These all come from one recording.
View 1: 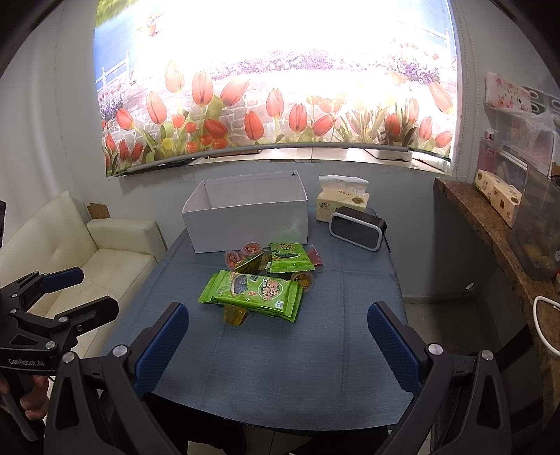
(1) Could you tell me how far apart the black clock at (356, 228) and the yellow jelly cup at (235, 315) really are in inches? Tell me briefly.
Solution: It comes to 13.0 inches.
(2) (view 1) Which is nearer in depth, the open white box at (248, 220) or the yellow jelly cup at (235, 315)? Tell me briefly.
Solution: The yellow jelly cup is nearer the lens.
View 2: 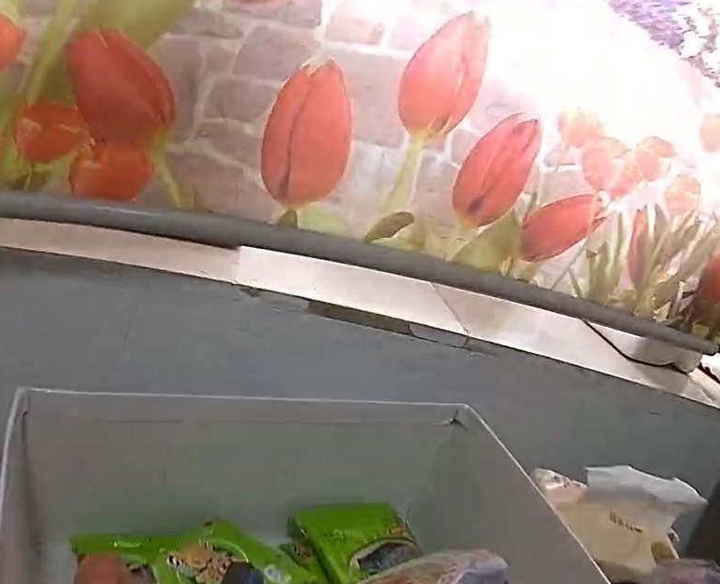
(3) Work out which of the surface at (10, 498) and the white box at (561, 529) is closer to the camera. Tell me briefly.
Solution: Closer: the surface at (10, 498)
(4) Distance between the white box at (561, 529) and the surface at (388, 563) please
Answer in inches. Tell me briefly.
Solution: About 4.6 inches.
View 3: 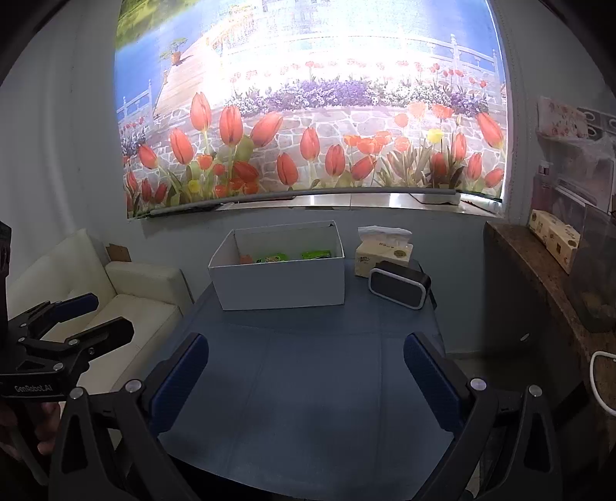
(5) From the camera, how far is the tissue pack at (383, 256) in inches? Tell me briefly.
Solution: Somewhere near 21.2 inches.
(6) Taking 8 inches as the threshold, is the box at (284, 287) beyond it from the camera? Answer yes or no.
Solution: yes
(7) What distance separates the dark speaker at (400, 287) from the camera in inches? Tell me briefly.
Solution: Somewhere near 18.8 inches.
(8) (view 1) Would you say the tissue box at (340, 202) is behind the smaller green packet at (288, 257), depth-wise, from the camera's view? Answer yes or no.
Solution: yes
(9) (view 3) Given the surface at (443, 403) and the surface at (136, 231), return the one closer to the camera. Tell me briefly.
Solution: That's the surface at (443, 403).
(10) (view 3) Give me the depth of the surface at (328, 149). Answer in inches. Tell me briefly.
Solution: Maybe 24.3 inches.
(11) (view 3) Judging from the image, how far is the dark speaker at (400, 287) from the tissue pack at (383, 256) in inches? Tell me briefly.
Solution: Close to 3.7 inches.
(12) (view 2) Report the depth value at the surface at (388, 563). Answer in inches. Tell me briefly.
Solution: I'd estimate 13.3 inches.
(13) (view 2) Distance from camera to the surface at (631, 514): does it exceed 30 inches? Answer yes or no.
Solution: no
